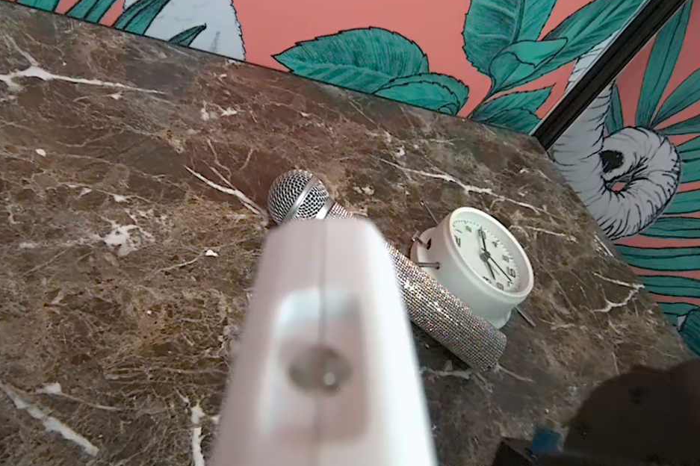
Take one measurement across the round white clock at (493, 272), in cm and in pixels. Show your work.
True size ~ 10.3 cm
Endpoints: (438, 225), (524, 298)
Apparent size = sqrt((524 - 438)**2 + (298 - 225)**2) = 113 px
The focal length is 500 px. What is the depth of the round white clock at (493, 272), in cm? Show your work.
Distance from the camera = focal length * true size / apparent size = 500 * 10.3 / 113 = 45.6 cm
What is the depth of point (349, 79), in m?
0.688
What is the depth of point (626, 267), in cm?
74.1
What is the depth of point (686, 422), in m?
0.165
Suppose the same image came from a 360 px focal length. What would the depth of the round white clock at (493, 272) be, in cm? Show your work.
Distance from the camera = focal length * true size / apparent size = 360 * 10.3 / 113 = 32.8 cm
